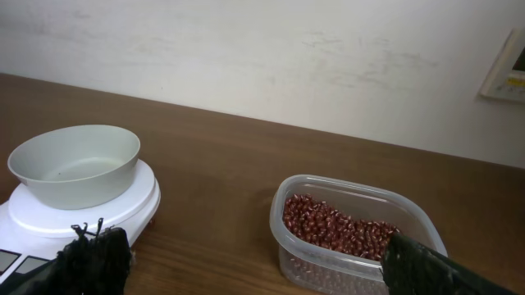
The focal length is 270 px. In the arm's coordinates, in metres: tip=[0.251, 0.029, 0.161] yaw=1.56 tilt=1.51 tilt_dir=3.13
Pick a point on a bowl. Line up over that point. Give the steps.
Bowl: at (74, 163)
Spot straight below the gripper: below the image
Gap right in the image ≈ -0.223 m
Gap up in the image ≈ 0.213 m
Image right, in the arm's axes = (cos(yaw), sin(yaw)) = (cos(1.56), sin(1.56)) = (0.011, 1.000)
Image up, in the arm's axes = (-sin(yaw), cos(yaw)) = (-1.000, 0.011)
Move = gap right × image right + gap up × image up = -0.223 × (0.011, 1.000) + 0.213 × (-1.000, 0.011) = (-0.215, -0.221) m
New position = tip + move = (0.251, 0.029) + (-0.215, -0.221) = (0.036, -0.192) m
Distance to move = √((-0.215)² + (-0.221)²) = 0.308 m
Lined up already (within 0.02 m)? 0.308 ≥ 0.02, so no
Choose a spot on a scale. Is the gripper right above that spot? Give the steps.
Scale: at (37, 233)
Spot straight below the gripper: below the image
Gap right in the image ≈ -0.199 m
Gap up in the image ≈ 0.113 m
Image right, in the arm's axes = (cos(yaw), sin(yaw)) = (cos(1.56), sin(1.56)) = (0.011, 1.000)
Image up, in the arm's axes = (-sin(yaw), cos(yaw)) = (-1.000, 0.011)
Move = gap right × image right + gap up × image up = -0.199 × (0.011, 1.000) + 0.113 × (-1.000, 0.011) = (-0.115, -0.198) m
New position = tip + move = (0.251, 0.029) + (-0.115, -0.198) = (0.136, -0.169) m
Distance to move = √((-0.115)² + (-0.198)²) = 0.229 m
Lined up (within 0.02 m)? 0.229 ≥ 0.02, so no
